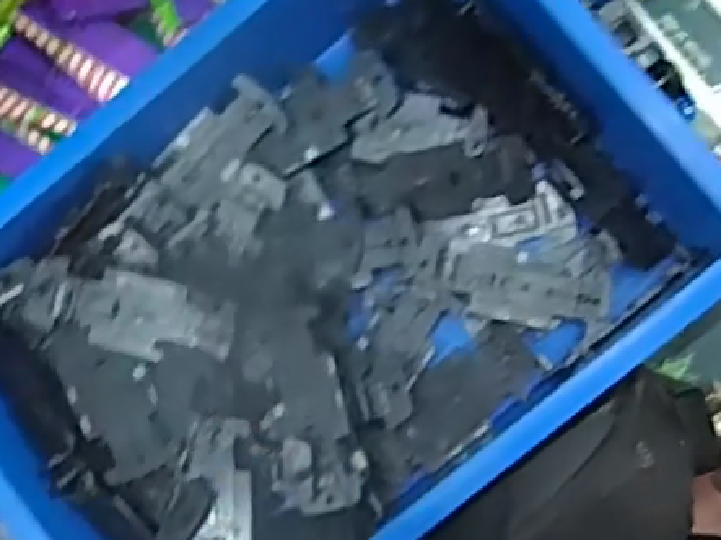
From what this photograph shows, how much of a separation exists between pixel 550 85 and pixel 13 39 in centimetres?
36.3

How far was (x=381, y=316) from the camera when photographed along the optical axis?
611 millimetres

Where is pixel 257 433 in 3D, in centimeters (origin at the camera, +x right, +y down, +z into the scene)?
(-6.4, 10.3, 58.0)

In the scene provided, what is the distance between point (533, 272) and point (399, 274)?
0.288ft

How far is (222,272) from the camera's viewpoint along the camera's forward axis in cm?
60.8

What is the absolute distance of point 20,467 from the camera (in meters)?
0.572

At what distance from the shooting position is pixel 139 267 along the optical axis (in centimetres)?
61.8

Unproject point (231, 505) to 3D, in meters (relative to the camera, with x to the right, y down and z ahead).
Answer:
(-0.079, 0.146, 0.572)

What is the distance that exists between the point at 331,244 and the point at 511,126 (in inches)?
5.55

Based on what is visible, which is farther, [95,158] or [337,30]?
[337,30]

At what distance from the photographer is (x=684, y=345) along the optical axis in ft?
1.976

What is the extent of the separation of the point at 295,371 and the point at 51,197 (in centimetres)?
18.2

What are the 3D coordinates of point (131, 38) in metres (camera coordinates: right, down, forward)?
(-0.155, -0.157, 0.651)

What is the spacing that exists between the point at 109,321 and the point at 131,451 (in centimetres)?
8.2

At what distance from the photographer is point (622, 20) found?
58.3 centimetres

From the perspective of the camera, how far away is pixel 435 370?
612mm

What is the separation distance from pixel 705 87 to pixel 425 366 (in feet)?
0.862

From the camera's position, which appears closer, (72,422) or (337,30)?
(72,422)

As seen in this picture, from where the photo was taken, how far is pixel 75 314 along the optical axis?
0.592 m

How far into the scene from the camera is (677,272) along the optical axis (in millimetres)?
568
